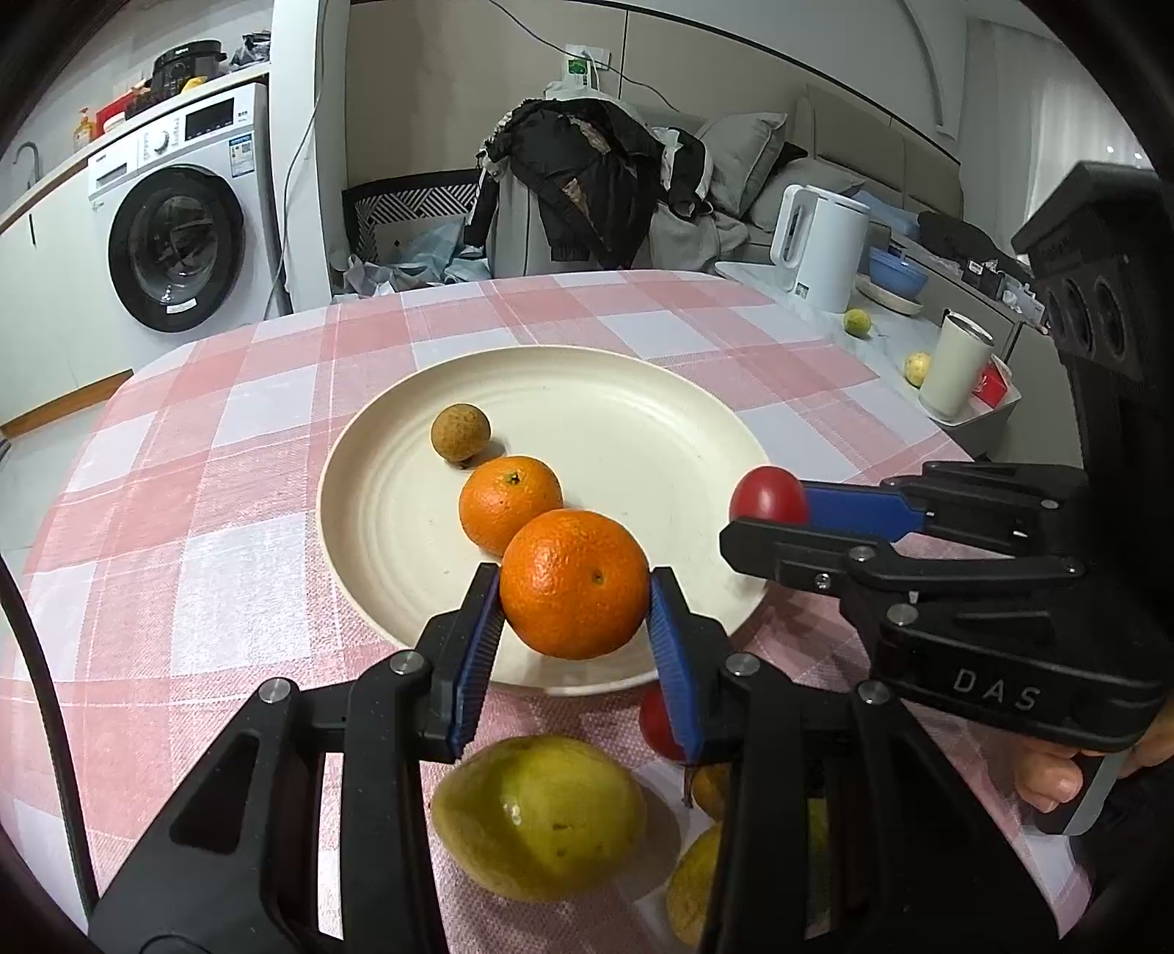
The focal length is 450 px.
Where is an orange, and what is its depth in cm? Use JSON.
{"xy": [572, 568], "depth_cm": 10.0}
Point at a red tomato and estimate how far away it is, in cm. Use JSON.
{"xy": [768, 492], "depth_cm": 13.6}
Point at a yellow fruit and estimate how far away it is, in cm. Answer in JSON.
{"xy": [540, 816], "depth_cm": 7.1}
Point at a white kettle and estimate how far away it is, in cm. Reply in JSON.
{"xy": [817, 246], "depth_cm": 65.1}
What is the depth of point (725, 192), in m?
1.105
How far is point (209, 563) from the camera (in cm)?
15.4
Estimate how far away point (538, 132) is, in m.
0.811
